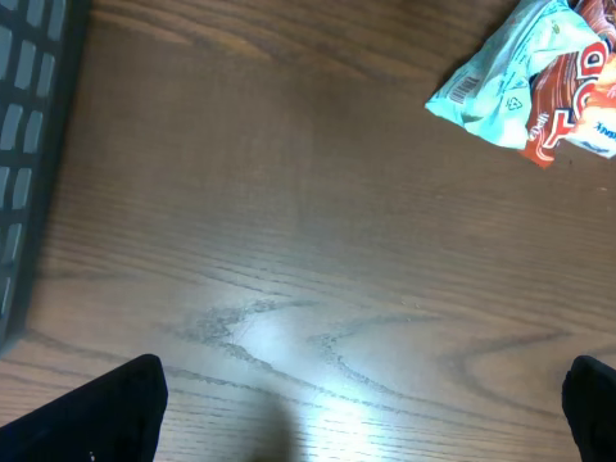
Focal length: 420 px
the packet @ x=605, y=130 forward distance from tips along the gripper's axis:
25 cm
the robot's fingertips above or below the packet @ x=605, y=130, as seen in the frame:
below
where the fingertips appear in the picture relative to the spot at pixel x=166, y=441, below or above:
above
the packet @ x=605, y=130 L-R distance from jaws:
18 cm to the right
